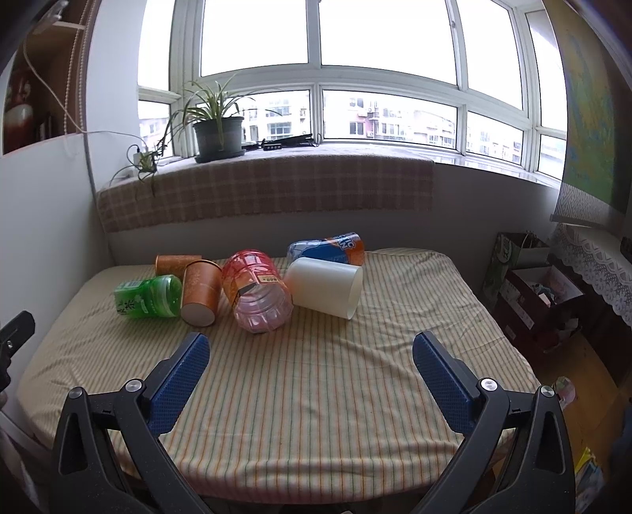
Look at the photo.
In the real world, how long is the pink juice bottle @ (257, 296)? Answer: 11.9 centimetres
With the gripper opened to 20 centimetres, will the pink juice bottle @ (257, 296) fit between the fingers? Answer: yes
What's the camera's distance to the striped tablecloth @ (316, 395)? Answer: 23.1 centimetres
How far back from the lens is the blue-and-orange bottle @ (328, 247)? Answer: 39.9 centimetres
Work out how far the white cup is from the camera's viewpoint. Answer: 30.7 centimetres
